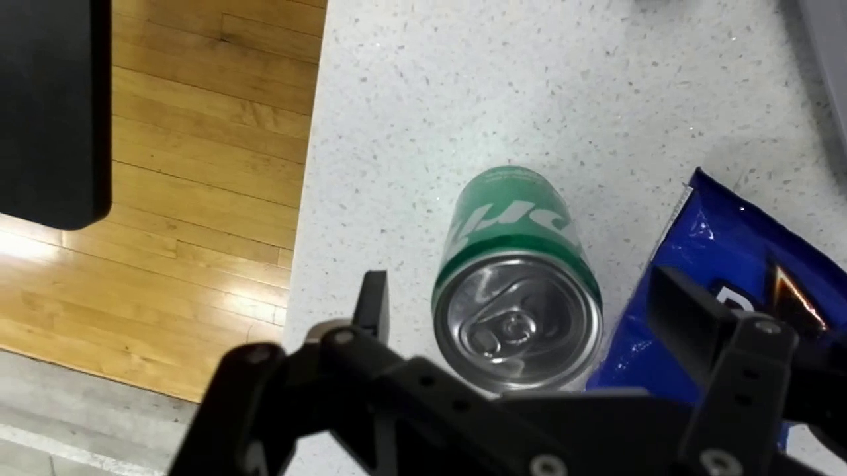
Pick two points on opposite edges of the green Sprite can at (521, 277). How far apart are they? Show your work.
True size ≈ 5.0 cm
Edge pixels: (434, 284), (591, 272)
Size in pixels = √((591 − 434)² + (284 − 272)²) = 157 px
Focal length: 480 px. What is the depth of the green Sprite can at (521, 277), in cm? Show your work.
Distance from the camera = focal length × true size / size in pixels = 480 × 5.0 / 157 = 15.3 cm
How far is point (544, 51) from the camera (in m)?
0.222
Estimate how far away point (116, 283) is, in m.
1.384
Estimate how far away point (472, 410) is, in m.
0.082
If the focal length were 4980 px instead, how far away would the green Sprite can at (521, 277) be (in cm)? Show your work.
Distance from the camera = focal length × true size / size in pixels = 4980 × 5.0 / 157 = 158.6 cm
